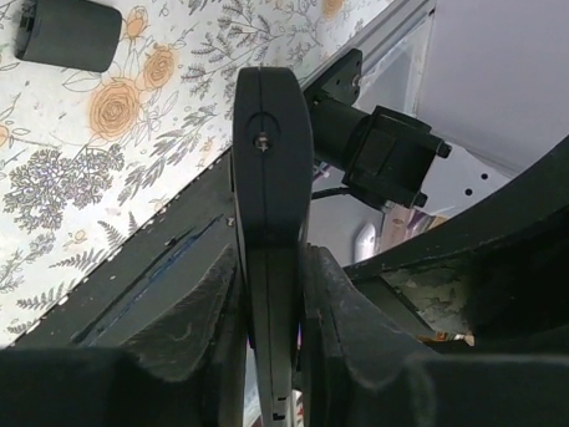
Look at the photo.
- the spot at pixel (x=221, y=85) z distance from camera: 16.5 in.
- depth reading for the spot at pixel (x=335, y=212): 30.2 in.
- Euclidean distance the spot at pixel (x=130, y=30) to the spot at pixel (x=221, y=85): 4.3 in.
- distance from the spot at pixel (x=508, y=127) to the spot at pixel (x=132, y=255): 23.8 in.
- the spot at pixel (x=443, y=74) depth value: 31.3 in.
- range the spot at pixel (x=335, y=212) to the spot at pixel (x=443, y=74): 10.6 in.
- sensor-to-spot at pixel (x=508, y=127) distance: 31.1 in.
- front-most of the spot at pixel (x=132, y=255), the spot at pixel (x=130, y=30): The spot at pixel (x=130, y=30).
